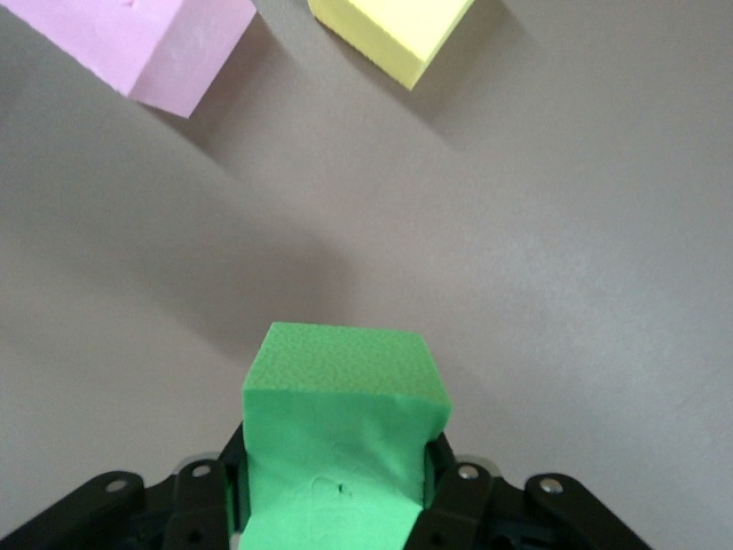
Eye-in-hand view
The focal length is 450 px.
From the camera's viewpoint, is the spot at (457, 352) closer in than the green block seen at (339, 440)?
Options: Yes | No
No
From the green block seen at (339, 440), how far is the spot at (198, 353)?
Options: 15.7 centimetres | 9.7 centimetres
15.7 centimetres
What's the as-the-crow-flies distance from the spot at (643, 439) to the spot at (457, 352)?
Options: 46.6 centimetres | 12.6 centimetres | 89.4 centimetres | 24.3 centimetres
12.6 centimetres
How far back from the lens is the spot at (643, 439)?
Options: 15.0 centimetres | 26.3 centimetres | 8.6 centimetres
26.3 centimetres
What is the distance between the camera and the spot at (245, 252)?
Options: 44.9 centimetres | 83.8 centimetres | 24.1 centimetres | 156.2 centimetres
24.1 centimetres
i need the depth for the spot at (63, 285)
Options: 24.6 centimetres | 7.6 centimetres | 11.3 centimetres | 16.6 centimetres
24.6 centimetres
